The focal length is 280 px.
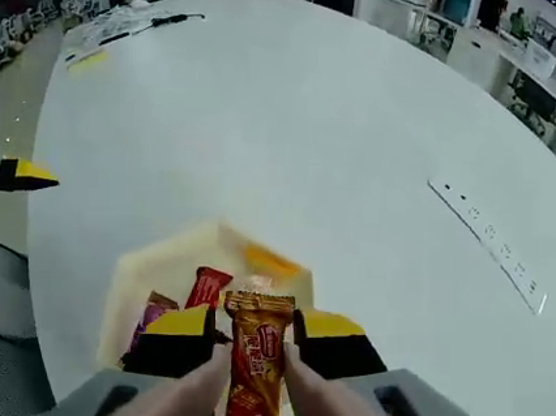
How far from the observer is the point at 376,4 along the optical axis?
6.760 feet

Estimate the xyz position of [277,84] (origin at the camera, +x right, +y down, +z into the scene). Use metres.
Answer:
(0.001, -0.252, 0.521)

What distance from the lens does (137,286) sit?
0.25 metres

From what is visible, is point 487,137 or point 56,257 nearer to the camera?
point 56,257

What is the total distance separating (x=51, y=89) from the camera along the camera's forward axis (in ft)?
1.69

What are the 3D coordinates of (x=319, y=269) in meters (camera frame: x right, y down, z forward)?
(0.046, 0.068, 0.296)

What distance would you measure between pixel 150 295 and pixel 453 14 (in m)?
2.52

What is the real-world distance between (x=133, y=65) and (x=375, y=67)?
63.3cm

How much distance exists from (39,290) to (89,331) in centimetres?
9.8

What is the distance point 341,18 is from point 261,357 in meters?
1.18

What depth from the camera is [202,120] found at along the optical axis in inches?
17.13

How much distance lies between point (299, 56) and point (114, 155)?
1.636ft

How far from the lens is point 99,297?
9.79 inches

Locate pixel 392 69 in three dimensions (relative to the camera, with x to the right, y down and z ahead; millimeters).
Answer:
(314, -363, 625)

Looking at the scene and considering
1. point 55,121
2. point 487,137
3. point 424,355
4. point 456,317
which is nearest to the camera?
point 424,355

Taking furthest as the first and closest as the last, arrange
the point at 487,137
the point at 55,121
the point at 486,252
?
the point at 487,137 → the point at 55,121 → the point at 486,252

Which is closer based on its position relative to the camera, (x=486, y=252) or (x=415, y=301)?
(x=415, y=301)

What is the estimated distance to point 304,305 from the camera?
0.24m

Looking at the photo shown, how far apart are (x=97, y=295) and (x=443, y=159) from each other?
21.91 inches

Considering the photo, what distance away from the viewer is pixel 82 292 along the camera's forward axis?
0.812 feet

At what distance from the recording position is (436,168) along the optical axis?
1.333ft

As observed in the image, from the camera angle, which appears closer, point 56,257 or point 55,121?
point 56,257

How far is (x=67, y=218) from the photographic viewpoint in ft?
0.98
